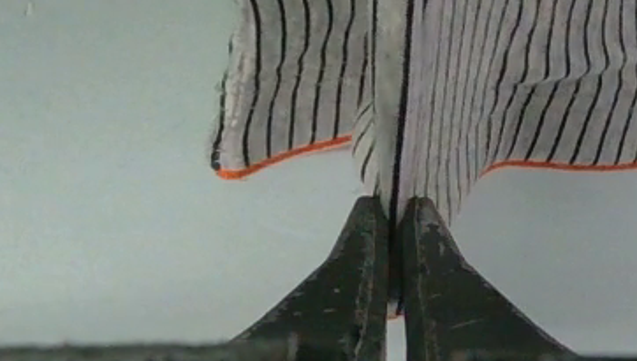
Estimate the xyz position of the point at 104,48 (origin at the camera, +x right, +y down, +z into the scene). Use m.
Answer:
(-0.045, -0.029, 0.166)

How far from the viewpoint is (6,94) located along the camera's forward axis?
163 millimetres

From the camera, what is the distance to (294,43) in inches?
6.95

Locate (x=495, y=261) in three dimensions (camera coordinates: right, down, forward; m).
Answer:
(0.059, 0.027, 0.249)

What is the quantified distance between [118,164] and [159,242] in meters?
0.024

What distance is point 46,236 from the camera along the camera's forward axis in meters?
0.181

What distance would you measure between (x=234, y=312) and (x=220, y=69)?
0.071 m

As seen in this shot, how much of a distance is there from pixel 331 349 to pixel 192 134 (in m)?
0.114

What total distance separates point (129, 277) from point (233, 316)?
0.033m

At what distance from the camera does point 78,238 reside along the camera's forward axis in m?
0.185

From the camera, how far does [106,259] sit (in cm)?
19.1

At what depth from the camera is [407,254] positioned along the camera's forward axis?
11.1 cm

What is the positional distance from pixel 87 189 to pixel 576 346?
0.199 meters

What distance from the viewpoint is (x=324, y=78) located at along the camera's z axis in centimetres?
18.2

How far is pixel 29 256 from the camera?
18.2cm

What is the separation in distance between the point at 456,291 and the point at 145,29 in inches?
4.03

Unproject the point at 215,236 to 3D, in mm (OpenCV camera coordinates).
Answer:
(-26, 14, 200)

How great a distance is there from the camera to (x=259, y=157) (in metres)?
0.192
